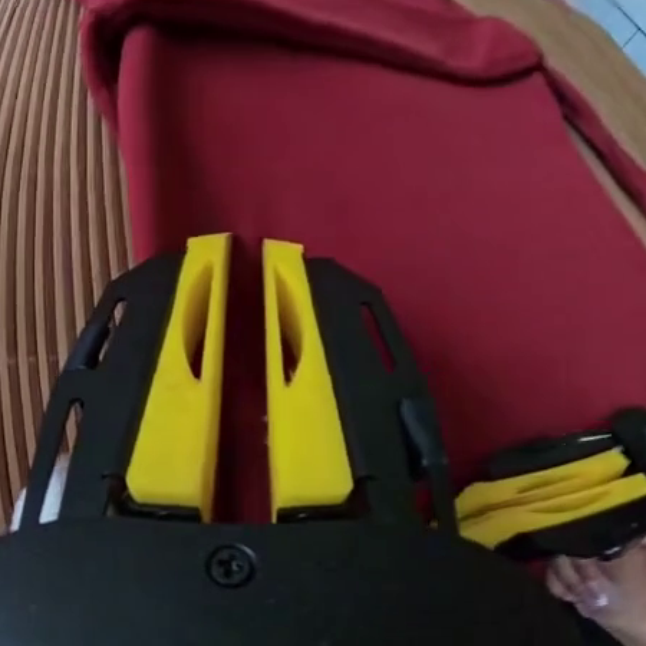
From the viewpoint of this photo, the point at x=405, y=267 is 8.0 inches away.
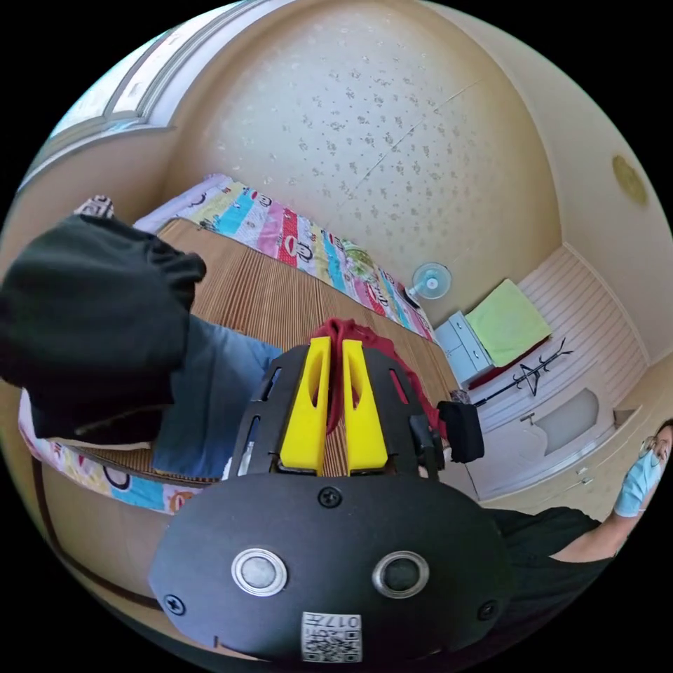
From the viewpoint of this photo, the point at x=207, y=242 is 22.9 inches away.
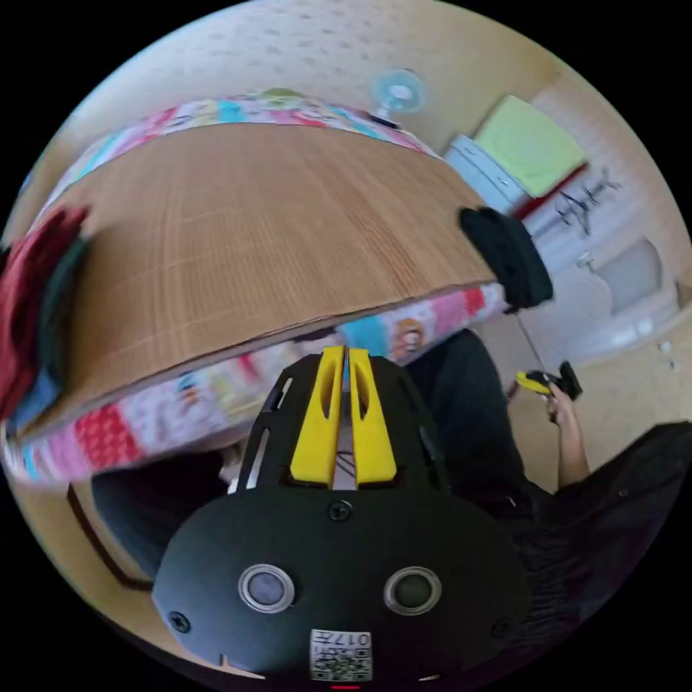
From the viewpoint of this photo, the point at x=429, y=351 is 13.4 inches away.
